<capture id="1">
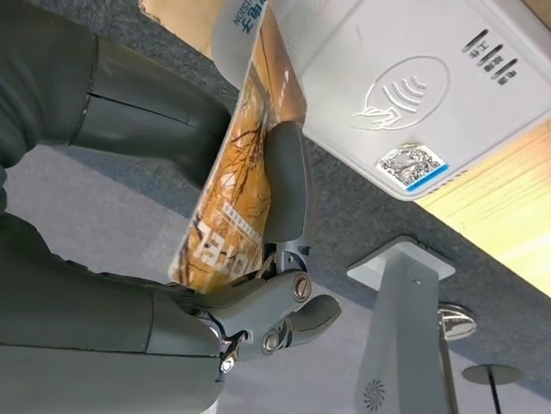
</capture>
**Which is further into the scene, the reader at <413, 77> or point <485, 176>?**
Point <485, 176>.

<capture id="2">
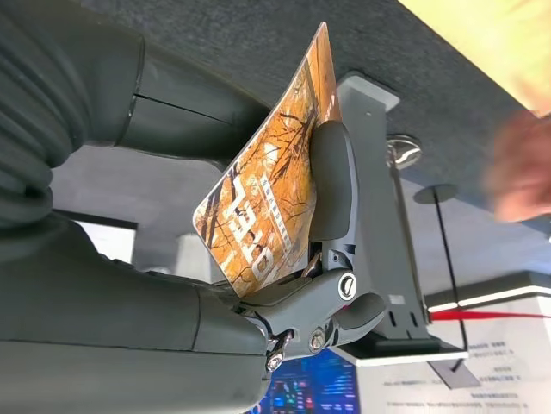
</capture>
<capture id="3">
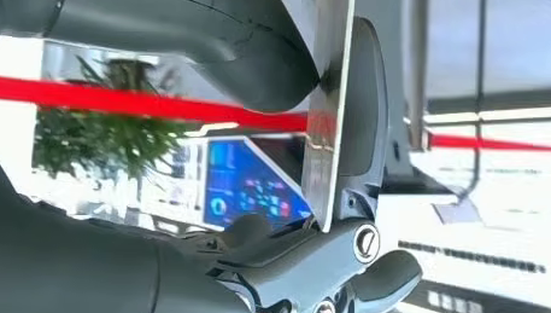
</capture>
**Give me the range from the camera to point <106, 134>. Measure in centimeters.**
277.5 centimetres.

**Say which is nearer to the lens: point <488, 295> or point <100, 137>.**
Point <100, 137>.

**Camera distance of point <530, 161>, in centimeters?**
513.2 centimetres.

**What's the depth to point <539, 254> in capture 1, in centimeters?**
24.0 centimetres.

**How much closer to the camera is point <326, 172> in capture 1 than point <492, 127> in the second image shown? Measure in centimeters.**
59.2 centimetres.

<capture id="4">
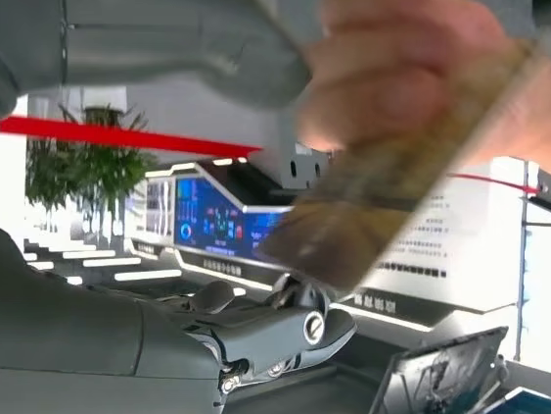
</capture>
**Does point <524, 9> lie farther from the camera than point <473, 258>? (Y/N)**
N.

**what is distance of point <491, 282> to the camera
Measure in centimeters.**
498.8 centimetres.

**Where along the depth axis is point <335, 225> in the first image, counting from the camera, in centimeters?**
137.5 centimetres.

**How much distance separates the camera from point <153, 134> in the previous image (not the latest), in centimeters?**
282.0 centimetres.

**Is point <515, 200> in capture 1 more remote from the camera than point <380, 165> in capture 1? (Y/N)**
Y.

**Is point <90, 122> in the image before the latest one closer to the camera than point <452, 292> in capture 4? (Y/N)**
Y.

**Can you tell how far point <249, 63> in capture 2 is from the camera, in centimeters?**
138.1 centimetres.

